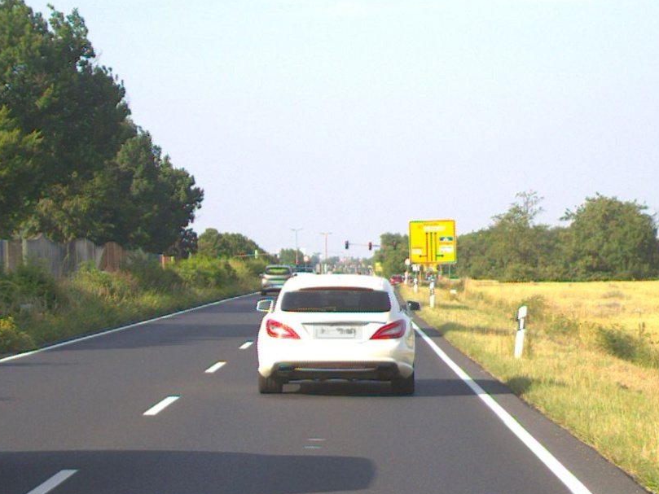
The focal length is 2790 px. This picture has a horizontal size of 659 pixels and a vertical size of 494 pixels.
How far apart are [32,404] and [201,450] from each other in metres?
7.22

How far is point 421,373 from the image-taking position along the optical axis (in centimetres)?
3169

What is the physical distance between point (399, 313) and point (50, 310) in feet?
84.7

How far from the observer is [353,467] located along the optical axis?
69.7 feet

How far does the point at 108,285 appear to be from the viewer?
7073cm

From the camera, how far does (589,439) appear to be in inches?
969

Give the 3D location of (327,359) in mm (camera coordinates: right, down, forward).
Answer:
(-29, 1260, 31527)

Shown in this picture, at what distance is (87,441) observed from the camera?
24304 mm

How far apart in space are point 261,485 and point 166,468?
1868 mm

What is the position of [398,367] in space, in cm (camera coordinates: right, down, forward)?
(78, 136, 3162)

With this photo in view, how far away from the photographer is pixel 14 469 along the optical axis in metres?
21.0

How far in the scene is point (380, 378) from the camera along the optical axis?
31697mm

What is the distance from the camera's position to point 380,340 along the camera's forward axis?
104 ft

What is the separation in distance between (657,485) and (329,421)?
315 inches

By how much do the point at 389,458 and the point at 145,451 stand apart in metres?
2.22

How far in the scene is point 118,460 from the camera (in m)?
22.0

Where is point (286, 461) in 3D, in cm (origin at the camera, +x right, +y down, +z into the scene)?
(-33, 165, 2169)
